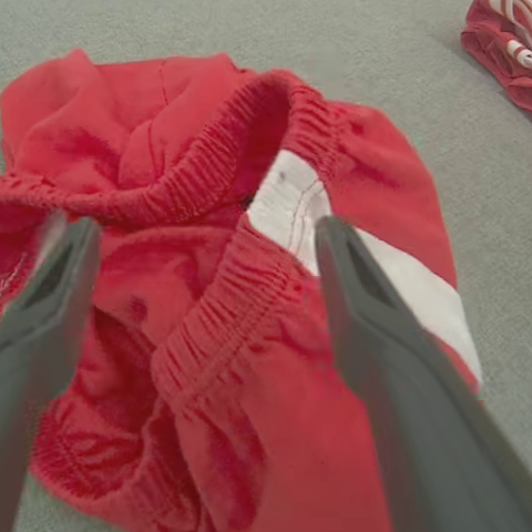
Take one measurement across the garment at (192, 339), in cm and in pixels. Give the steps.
True size ≈ 13.4 cm
Endpoints: (115, 523), (301, 82)
Size in the image = √((301 − 115)² + (523 − 82)²) = 479 px
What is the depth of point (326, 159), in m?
0.146
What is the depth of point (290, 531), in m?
0.129
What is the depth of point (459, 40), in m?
0.405
